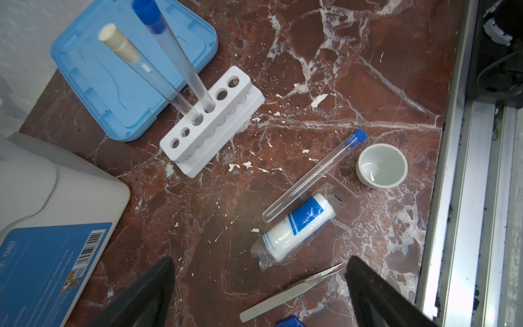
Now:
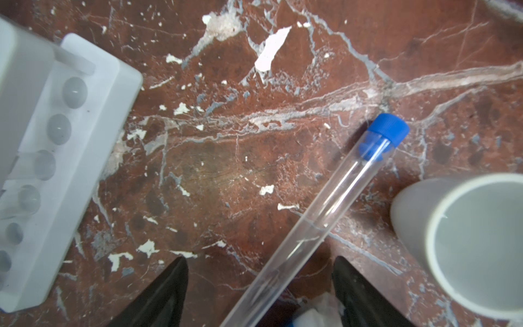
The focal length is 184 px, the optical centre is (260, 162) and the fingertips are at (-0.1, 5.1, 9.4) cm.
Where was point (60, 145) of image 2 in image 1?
[229, 115]
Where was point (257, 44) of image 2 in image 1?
[313, 97]
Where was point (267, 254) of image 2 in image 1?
[299, 177]
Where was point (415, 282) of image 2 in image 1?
[364, 202]
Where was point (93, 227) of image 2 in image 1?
[226, 151]
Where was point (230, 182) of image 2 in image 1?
[290, 145]
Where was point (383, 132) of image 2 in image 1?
[356, 134]
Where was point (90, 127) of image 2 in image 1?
[243, 111]
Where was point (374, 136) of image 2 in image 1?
[352, 135]
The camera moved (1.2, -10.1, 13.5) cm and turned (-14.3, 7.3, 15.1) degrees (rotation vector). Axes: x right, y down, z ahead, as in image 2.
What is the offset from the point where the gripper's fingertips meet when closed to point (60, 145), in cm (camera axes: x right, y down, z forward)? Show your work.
Match in image 1: (229, 115)
Lens distortion: small
Corrected for the turn = (229, 115) rotated by (14.3, -7.3, -15.1) degrees = (181, 74)
Disparity in x = 181 − 60 = 121 px
Pixels from centre = 181 − 260 = -79 px
Depth = (focal length × move right − pixels from centre × move ahead) ÷ disparity = (184 × 1.2 − (-79) × 13.5) ÷ 121 = (220.8 − (-1066.5)) ÷ 121 = 1287.3 ÷ 121 = 10.6 cm
Right of the camera = (x − centre x) × depth ÷ focal length = (60 − 260) × 10.6 ÷ 184 = -11.5 cm
Down from the camera = (y − centre y) × depth ÷ focal length = (145 − 162) × 10.6 ÷ 184 = -1.0 cm
Offset = (right, down, depth) − fingertips = (-11.5, -1.0, 10.6) − (-0.1, 5.1, 9.4) = (-11.4, -6.1, 1.2) cm
Between the fingers? no
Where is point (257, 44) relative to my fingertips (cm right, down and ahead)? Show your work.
Match in image 1: (313, 97)
Lens distortion: small, but non-square pixels can throw off triangulation
Estimated depth ≈ 10.4 cm
Right of the camera ≈ -0.2 cm
Down from the camera ≈ -6.3 cm
Offset = (right, down, depth) − fingertips = (-0.2, -6.3, 10.4) − (-0.1, 5.1, 9.4) = (-0.1, -11.4, 1.0) cm
Between the fingers? no
